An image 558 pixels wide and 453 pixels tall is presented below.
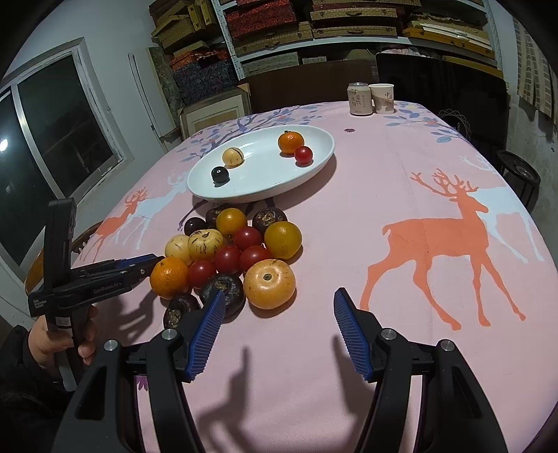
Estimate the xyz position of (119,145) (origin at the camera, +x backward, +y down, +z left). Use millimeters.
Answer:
(-1102, -657, 1147)

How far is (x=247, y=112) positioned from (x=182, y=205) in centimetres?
124.6

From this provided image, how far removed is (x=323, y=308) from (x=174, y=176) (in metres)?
0.462

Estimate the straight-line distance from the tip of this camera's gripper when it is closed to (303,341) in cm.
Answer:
5.4

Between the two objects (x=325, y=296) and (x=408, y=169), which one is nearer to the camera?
(x=325, y=296)

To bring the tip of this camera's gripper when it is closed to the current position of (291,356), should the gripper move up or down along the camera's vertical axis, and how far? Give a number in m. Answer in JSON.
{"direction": "down", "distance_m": 0.055}

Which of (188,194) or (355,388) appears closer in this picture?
(355,388)

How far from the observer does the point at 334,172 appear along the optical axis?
0.309 m

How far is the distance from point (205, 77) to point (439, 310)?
6.231 feet

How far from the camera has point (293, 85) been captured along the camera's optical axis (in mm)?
1149

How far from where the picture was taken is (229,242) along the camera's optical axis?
0.239 meters

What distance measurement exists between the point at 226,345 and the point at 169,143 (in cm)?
179.2

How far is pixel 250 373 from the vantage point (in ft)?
0.471

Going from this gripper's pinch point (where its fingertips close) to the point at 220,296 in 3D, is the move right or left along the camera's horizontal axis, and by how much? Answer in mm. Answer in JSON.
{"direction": "left", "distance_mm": 34}

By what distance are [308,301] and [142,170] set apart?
5.317 feet

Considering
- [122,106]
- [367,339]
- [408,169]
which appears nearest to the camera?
[367,339]

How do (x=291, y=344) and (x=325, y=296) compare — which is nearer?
(x=291, y=344)

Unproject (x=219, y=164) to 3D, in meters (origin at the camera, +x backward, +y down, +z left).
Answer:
(-0.403, -0.147, 0.123)

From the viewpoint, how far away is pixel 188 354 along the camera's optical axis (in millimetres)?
67

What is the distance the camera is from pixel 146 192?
17.14 inches

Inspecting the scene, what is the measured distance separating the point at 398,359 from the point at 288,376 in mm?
104

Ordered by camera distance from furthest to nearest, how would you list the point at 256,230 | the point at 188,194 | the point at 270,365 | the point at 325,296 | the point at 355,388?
the point at 188,194, the point at 256,230, the point at 325,296, the point at 270,365, the point at 355,388

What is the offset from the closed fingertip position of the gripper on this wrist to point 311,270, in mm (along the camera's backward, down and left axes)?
(-71, -5, -29)

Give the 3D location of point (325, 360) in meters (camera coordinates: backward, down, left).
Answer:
(-0.139, 0.091, -0.034)

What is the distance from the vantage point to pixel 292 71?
108.6 cm

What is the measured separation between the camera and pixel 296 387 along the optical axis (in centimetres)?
12.9

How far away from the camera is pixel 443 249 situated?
17.2 centimetres
